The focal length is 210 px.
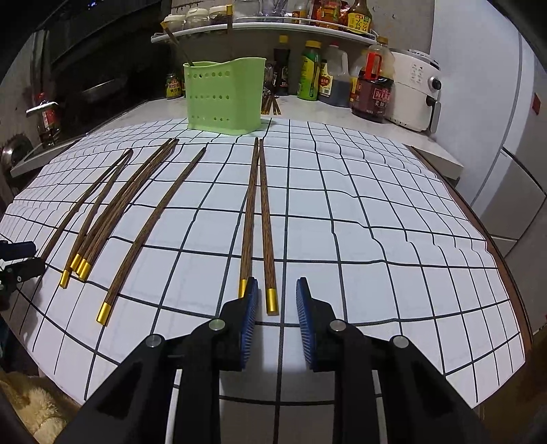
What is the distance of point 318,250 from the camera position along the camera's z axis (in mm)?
158

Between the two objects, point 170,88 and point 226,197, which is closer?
point 226,197

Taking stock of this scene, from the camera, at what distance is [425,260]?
6.16 inches

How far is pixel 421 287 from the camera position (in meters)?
0.14

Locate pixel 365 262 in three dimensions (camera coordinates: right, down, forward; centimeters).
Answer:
(6.9, 2.2, 15.2)

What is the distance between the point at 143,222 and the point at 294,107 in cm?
53.4

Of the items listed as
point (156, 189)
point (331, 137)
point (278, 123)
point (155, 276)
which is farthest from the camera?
point (278, 123)

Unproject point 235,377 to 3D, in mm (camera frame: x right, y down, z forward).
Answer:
(-23, 79, 93)

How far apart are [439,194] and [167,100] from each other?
93.9cm

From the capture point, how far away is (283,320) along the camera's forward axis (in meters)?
0.12

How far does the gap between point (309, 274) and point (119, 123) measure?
0.71 metres

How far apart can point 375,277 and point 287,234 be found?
0.254ft

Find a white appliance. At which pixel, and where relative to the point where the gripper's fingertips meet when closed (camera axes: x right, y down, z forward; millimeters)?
(415, 94), offset (458, -495, 335)

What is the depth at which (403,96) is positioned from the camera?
1.612ft

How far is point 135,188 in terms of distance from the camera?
19.5cm

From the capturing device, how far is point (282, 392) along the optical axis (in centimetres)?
8.9

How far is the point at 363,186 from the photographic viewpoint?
23.2 centimetres

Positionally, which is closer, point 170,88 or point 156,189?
point 156,189
